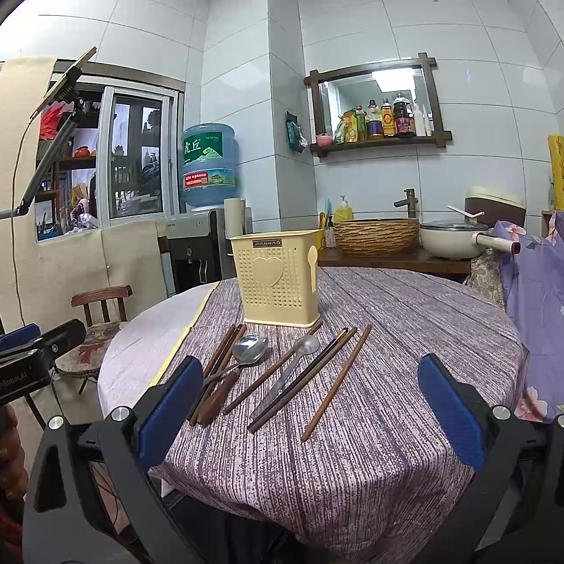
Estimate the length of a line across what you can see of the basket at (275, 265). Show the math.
Real span ≈ 15.6 cm
Edge pixels: (275, 232), (280, 325)
Apparent span = sqrt((280 - 275)^2 + (325 - 232)^2) = 93 px
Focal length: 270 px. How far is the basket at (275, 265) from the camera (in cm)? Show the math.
Distance from the camera = focal length * real span / apparent span = 270 * 15.6 / 93 = 45.3 cm
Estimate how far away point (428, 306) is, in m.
0.472
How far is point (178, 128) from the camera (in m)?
1.125
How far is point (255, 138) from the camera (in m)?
1.121
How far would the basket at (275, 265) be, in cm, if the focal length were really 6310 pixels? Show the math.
Distance from the camera = focal length * real span / apparent span = 6310 * 15.6 / 93 = 1058.5 cm
